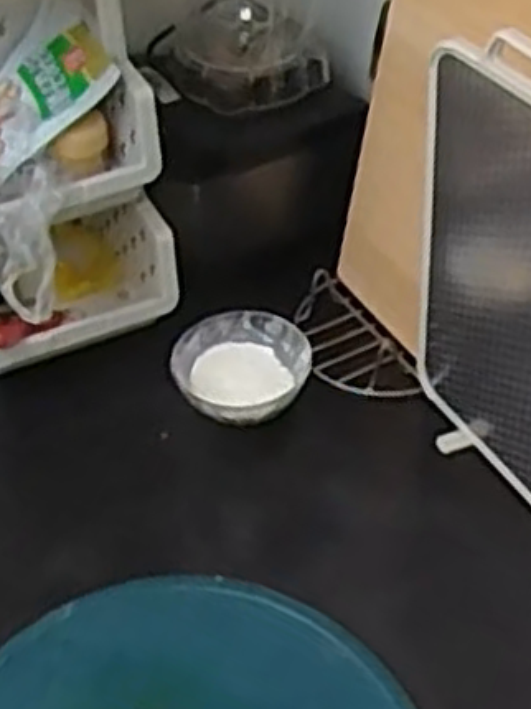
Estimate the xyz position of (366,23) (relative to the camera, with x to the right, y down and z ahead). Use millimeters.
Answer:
(101, -329, 1058)

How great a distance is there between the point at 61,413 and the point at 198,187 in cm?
25.3

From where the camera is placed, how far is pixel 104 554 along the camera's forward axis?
1139 mm

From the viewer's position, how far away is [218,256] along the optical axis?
1.06m

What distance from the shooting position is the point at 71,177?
3.115 ft

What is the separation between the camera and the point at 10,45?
1093 mm

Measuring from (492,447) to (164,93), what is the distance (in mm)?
463

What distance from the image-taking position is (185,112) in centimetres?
108.4

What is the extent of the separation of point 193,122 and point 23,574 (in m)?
0.48

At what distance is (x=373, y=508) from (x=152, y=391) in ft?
0.81

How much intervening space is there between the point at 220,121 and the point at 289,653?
523 millimetres

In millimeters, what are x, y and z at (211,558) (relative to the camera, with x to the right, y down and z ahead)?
(-54, 203, 1152)

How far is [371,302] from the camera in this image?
3.541ft

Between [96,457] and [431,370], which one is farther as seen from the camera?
[96,457]

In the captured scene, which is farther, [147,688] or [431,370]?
[431,370]

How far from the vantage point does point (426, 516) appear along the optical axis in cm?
105.4

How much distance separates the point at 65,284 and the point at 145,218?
0.16m

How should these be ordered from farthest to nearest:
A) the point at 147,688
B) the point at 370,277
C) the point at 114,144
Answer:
1. the point at 370,277
2. the point at 114,144
3. the point at 147,688

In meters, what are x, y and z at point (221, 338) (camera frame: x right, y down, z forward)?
(-0.041, -0.016, 1.025)

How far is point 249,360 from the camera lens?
1.02m

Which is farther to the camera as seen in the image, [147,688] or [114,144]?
[114,144]

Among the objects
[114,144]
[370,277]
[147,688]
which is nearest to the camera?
[147,688]

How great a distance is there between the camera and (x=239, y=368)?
3.338 ft
